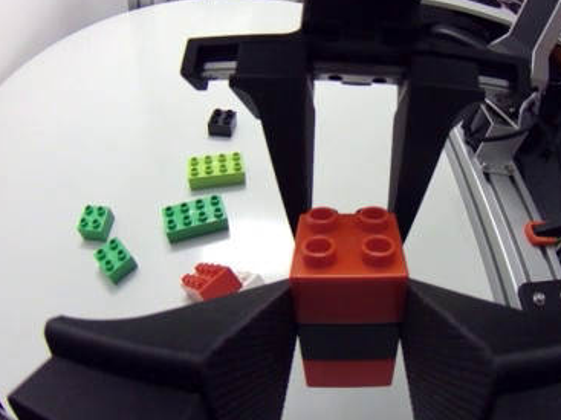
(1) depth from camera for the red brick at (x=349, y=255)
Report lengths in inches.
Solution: About 4 inches from the camera.
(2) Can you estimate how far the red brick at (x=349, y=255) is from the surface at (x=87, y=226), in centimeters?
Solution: I'd say 31 centimeters.
